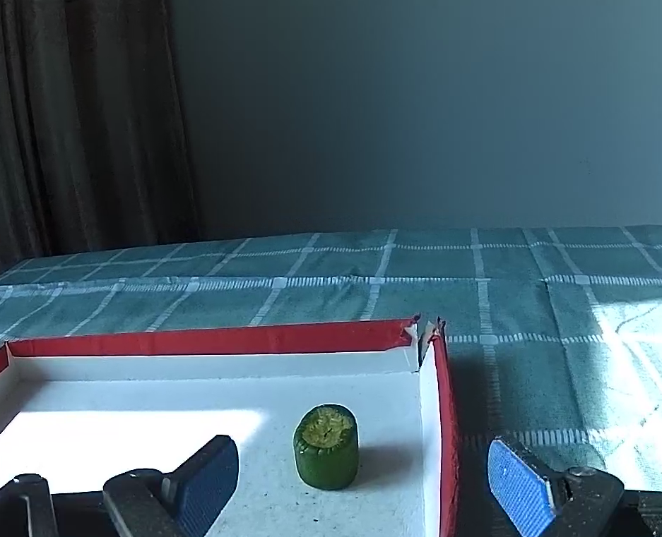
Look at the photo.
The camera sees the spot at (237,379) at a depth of 33.3 cm.
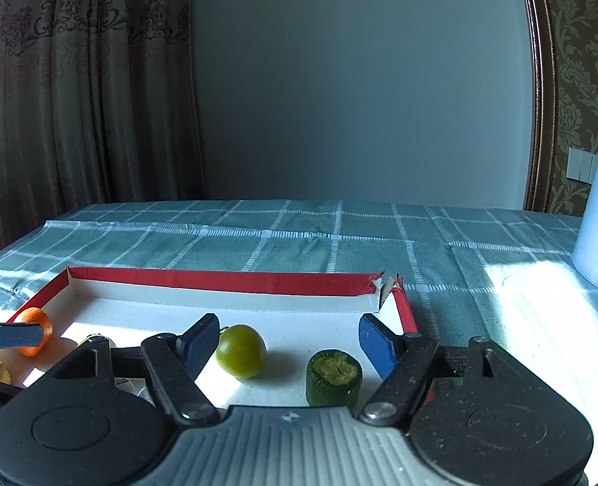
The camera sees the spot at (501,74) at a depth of 67.9 cm.
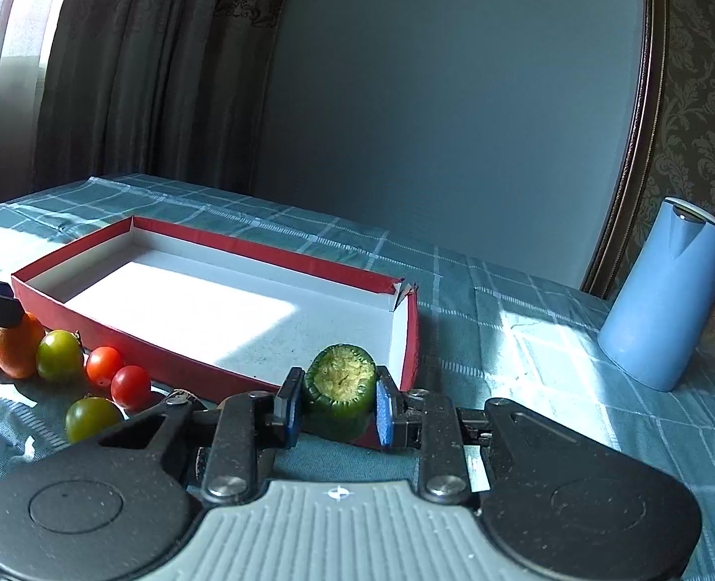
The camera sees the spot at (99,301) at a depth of 26.5 cm.
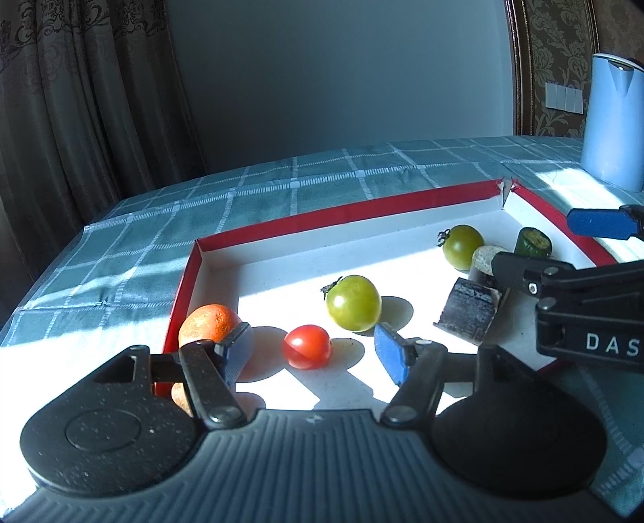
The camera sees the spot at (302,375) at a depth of 16.6 cm.
